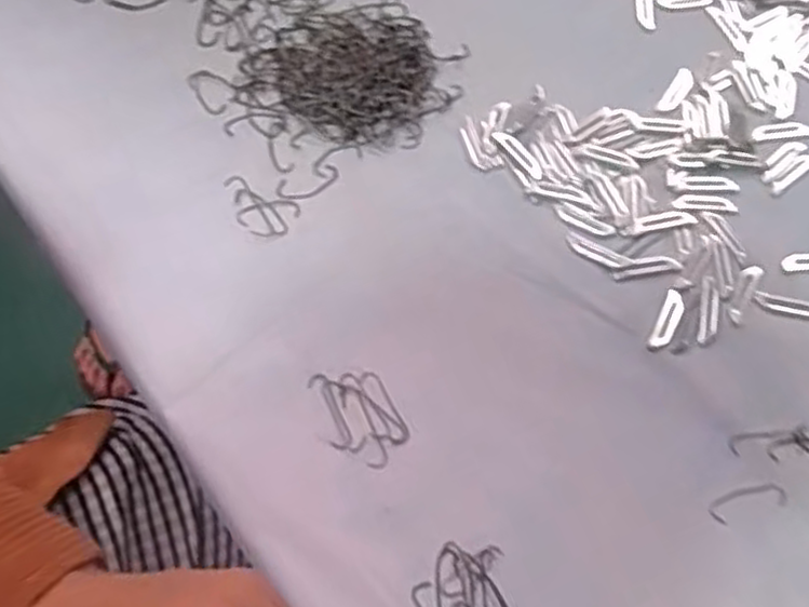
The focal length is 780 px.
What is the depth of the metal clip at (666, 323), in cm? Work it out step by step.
Opposite edges: (679, 291), (655, 350)
Real span ~ 3.7 cm
Span in pixels = sqrt((679 - 655)**2 + (350 - 291)**2) = 64 px
Depth = focal length * real span / span in pixels = 780 * 3.7 / 64 = 45.1 cm
